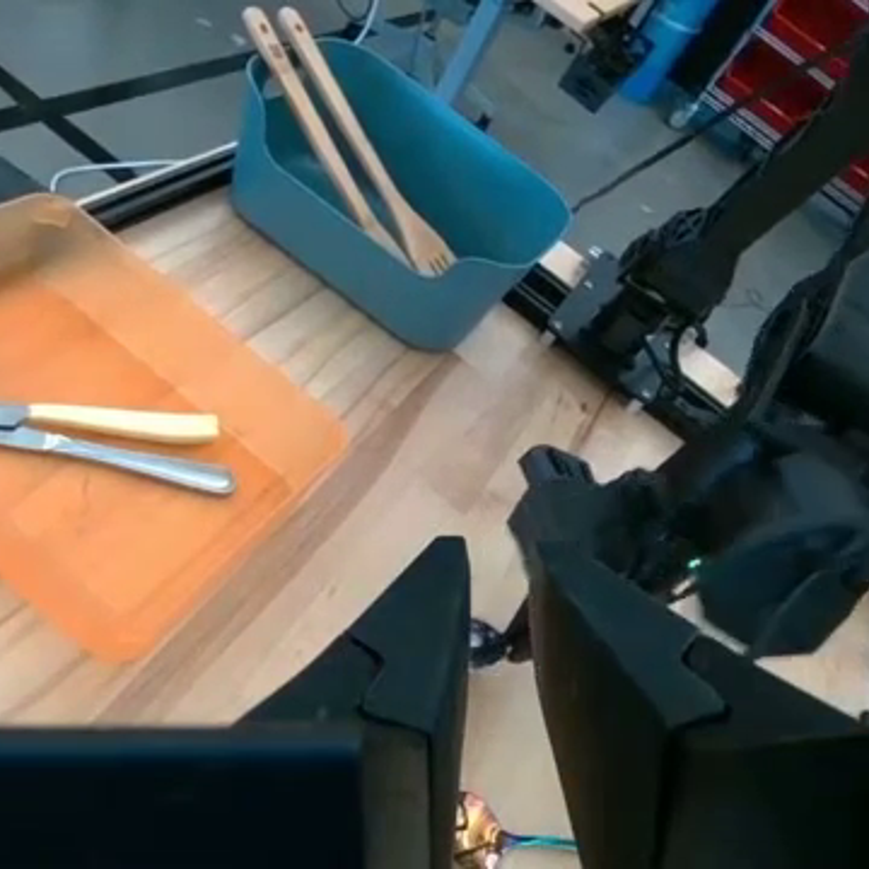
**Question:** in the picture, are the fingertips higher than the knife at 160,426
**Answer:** No.

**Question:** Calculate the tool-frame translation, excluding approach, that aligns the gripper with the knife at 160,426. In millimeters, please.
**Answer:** Left by 179mm; down by 100mm.

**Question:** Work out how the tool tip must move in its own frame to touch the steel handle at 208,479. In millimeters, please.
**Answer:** Left by 149mm; down by 132mm; forward by 350mm.

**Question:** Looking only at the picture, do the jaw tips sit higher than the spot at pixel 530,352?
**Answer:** No.

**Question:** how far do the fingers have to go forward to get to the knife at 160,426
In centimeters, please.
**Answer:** ~36.0cm.

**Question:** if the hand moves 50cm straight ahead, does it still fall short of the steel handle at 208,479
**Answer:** No.

